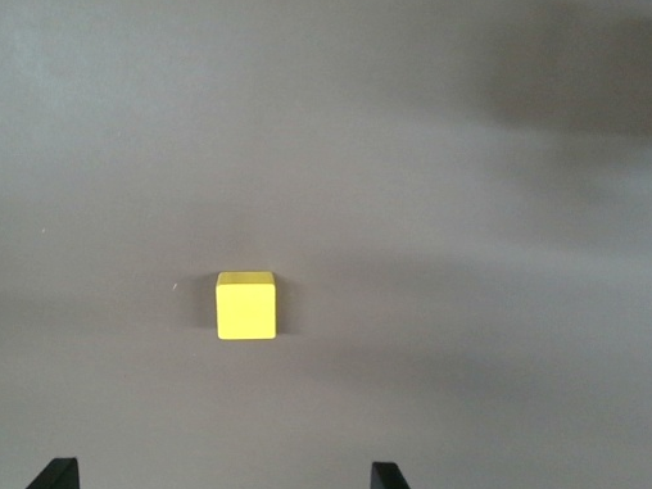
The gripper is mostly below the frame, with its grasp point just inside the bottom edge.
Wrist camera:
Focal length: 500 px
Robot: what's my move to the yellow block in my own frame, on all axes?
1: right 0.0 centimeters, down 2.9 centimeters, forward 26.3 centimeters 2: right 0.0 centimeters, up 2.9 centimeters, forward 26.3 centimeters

2

